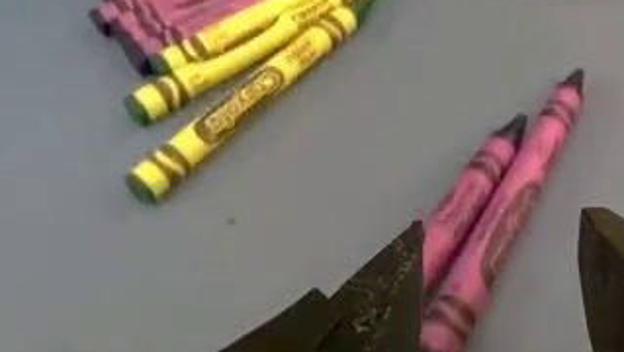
Operator: Guess how far point (180, 329) is from the lens. Answer in millimeters. No need to be exact.
Robot: Its depth is about 133 millimeters.
Operator: What's the distance between point (398, 124) and point (452, 2), in millimeters? No need to be exact.
Robot: Best guess: 56 millimeters.
Operator: What's the range from the camera to point (398, 124), in millimeters? No need to be exact.
Robot: Its depth is about 161 millimeters.
Operator: Say how much deeper point (28, 112) sits than point (59, 241). Answer in millimeters. No need to be exact.
Robot: 32 millimeters more distance.
